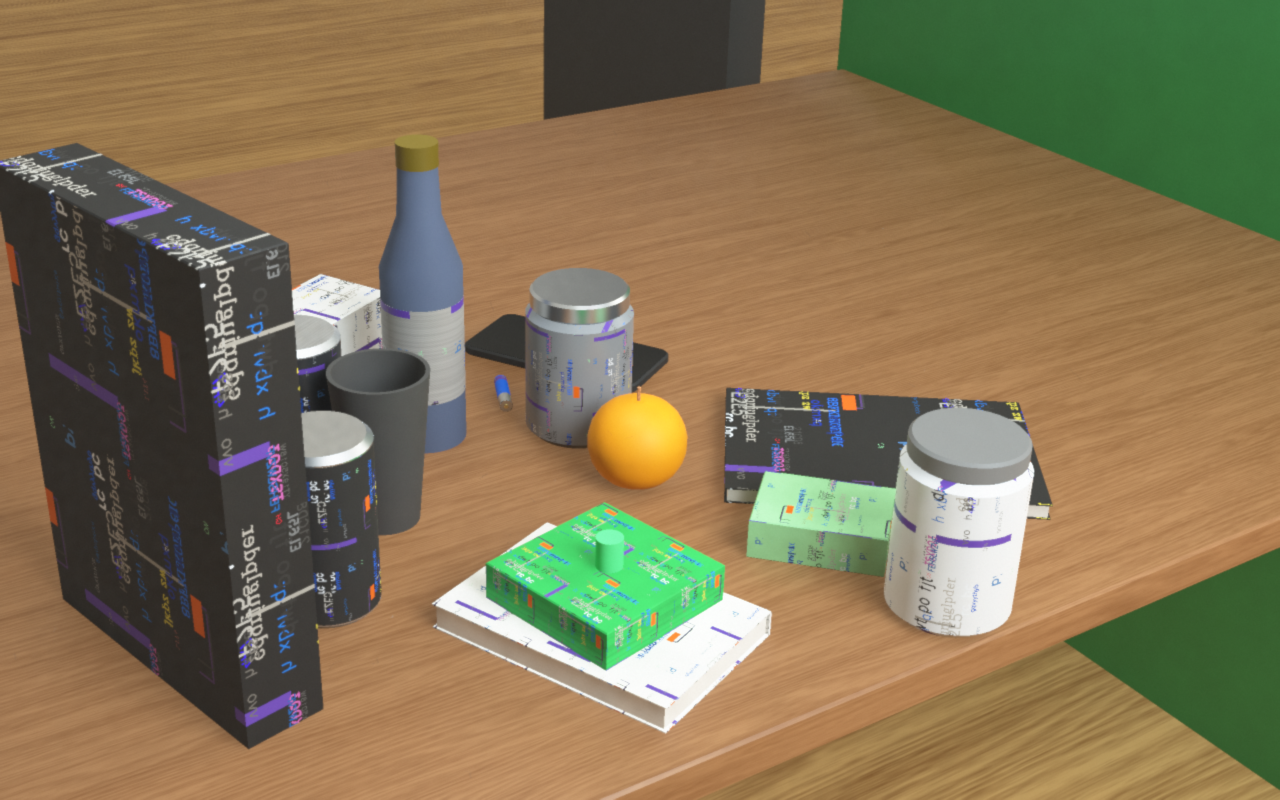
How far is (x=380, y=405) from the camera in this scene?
3.446 feet

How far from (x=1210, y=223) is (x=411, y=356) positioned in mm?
956

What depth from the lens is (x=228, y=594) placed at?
86.2 centimetres

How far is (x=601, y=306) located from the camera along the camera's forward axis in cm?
117.0

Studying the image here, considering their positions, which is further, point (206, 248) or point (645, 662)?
point (645, 662)

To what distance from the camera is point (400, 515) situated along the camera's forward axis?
1.103m

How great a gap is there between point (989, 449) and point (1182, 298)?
616 millimetres

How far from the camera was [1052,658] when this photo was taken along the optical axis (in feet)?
6.604

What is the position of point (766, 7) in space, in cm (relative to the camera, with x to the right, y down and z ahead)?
(37.7, -117.0, 485.6)

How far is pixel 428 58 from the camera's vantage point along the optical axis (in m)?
4.270

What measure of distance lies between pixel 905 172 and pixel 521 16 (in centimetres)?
307.5

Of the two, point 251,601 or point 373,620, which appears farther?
point 373,620

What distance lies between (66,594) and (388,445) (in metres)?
0.220

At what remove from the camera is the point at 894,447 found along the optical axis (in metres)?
1.213

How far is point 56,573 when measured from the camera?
1055mm

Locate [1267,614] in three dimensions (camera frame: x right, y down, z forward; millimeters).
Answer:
(680, 232, 1765)

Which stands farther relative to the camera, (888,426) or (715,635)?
(888,426)
